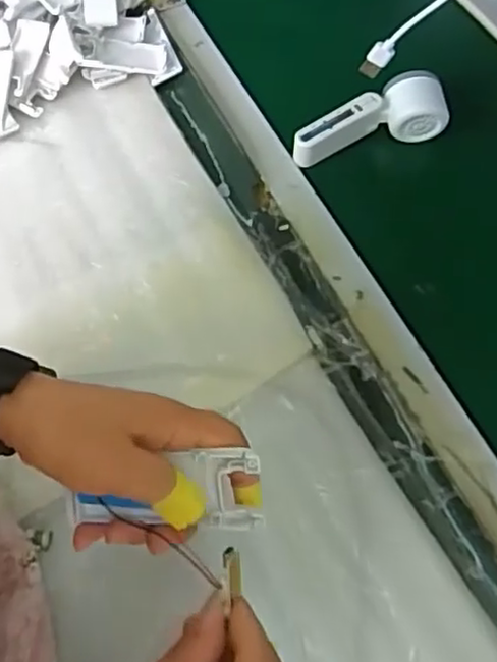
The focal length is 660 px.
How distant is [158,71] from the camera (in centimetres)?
69.5

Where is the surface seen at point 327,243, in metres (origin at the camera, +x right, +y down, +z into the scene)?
(0.073, -0.090, 0.651)

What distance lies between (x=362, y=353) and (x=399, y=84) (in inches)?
11.27

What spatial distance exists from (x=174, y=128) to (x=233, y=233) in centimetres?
14.6

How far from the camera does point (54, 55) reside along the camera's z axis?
2.252ft

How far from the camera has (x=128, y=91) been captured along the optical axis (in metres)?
0.693

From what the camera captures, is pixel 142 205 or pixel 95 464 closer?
pixel 95 464

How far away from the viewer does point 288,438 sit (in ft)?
1.889

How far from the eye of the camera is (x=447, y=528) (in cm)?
56.5

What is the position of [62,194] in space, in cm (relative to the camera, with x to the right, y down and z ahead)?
(-19.1, -14.2, 64.0)

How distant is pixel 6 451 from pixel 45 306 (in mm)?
266

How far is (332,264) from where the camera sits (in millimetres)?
642

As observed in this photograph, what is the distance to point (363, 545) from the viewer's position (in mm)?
554

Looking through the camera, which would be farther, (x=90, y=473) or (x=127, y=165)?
(x=127, y=165)

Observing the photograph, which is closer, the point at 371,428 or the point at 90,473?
the point at 90,473

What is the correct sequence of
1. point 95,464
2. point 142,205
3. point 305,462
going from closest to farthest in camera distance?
point 95,464 < point 305,462 < point 142,205

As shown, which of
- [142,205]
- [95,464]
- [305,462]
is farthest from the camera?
[142,205]

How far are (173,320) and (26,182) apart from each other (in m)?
0.216

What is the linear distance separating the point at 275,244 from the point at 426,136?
0.205 metres

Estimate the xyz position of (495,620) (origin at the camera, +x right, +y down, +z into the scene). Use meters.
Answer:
(0.167, 0.195, 0.547)

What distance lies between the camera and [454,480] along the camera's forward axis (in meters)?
0.579

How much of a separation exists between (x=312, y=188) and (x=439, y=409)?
240mm

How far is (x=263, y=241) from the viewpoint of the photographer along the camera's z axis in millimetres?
642
